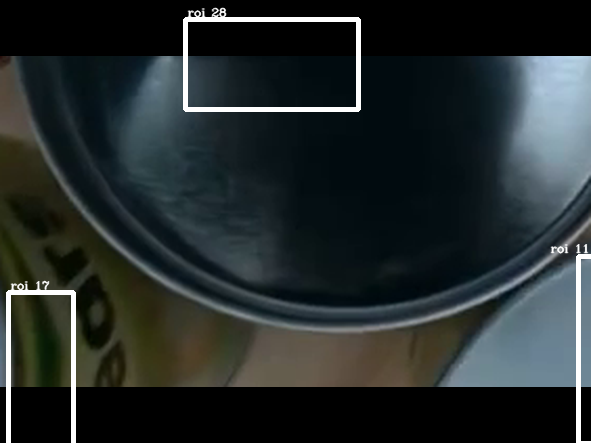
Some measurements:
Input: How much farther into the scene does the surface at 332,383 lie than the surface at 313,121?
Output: 9.7 centimeters
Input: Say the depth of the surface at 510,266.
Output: 6.7 centimeters
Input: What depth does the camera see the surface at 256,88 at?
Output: 7.2 centimeters
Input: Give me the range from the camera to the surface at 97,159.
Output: 7.4 centimeters
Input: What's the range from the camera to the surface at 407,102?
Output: 7.0 centimeters
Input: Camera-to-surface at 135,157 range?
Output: 7.4 centimeters
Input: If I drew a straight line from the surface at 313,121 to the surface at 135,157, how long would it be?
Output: 1.9 centimeters
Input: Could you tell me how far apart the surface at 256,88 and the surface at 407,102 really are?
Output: 1.6 centimeters
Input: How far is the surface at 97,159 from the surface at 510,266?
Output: 4.4 centimeters
